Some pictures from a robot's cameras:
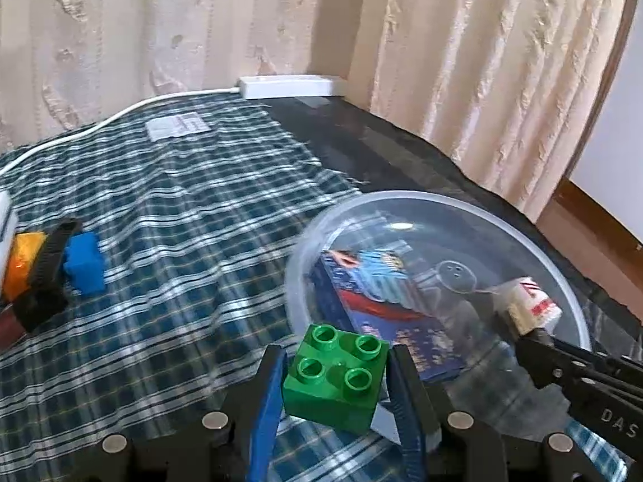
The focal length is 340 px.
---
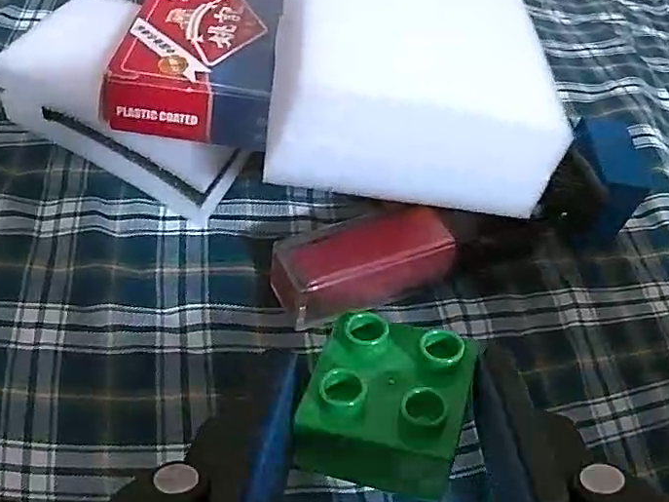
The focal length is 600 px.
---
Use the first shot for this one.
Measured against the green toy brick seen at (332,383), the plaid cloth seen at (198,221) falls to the left in the image.
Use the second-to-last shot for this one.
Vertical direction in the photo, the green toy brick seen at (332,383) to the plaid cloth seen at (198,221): up.
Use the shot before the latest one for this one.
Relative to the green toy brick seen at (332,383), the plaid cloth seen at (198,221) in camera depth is farther.
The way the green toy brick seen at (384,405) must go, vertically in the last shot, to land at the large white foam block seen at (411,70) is up.
